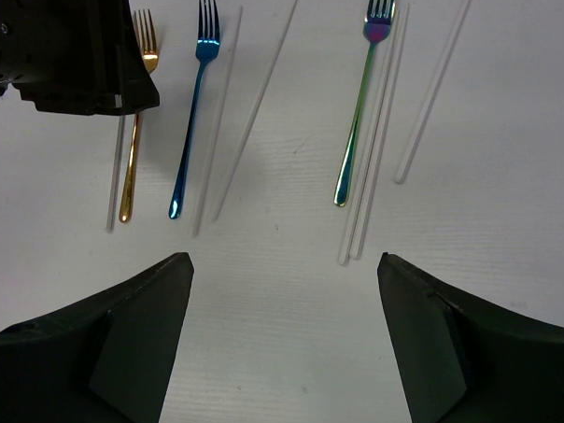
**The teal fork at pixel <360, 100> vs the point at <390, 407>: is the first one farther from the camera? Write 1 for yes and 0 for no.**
1

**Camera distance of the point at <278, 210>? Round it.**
Depth: 12 in.

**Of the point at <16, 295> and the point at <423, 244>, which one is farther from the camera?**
I think the point at <16, 295>.

